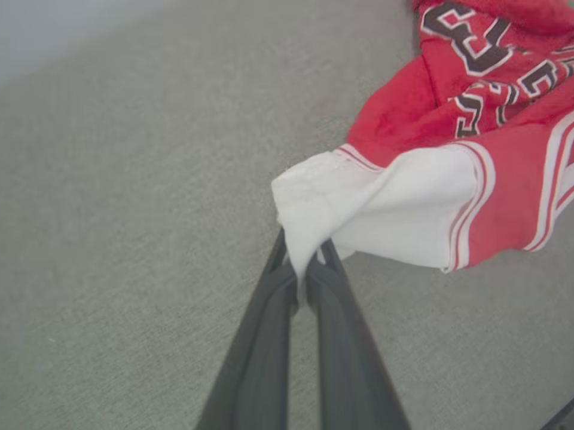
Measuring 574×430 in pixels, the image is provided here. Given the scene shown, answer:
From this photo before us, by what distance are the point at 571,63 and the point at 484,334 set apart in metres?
0.232

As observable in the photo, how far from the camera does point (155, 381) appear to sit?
0.658 feet

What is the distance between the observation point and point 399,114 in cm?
23.0

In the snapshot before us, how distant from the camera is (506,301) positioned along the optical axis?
200 mm

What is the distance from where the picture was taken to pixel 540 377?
19.3cm

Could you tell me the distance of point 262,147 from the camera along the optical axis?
0.238m

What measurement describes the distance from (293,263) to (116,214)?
0.203 meters

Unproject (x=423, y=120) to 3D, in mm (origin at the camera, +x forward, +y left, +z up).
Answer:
(220, -109, 75)

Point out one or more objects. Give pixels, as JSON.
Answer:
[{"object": "white sleeve", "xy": [316, 203]}]

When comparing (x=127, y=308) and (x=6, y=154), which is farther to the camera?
(x=6, y=154)

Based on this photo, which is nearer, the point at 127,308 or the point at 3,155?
the point at 127,308

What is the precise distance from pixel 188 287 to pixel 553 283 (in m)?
0.273

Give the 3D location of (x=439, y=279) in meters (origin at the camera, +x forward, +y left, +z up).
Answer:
(0.204, -0.111, -0.047)

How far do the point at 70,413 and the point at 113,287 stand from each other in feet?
0.277

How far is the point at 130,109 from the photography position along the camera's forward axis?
26.8 cm

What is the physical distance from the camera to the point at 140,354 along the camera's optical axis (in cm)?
20.6

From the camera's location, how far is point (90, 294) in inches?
8.68
